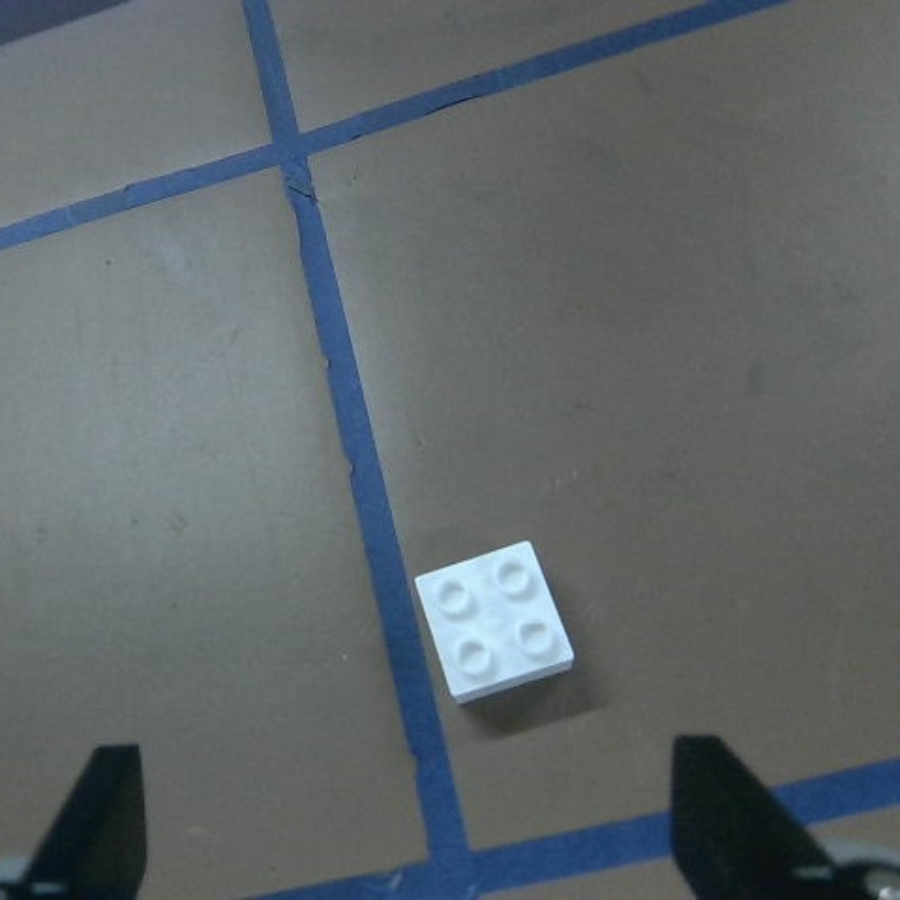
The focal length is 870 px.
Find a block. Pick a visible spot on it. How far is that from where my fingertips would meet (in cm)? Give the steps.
Where the fingertips would meet: at (401, 764), depth ≈ 16.0 cm
Block: at (494, 619), depth ≈ 22.1 cm
Ahead = object depth - fingertip depth = 22.1 - 16.0 = 6.1 cm
Right of the fingertips ≈ 2.8 cm
Down from the fingertips ≈ -1.5 cm
Total distance = √(ahead² + right² + down²) = √(6.1² + 2.8² + (-1.5)²) = 6.9 cm
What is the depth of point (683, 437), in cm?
24.6
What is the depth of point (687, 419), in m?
0.248
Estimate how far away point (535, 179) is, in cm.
28.6
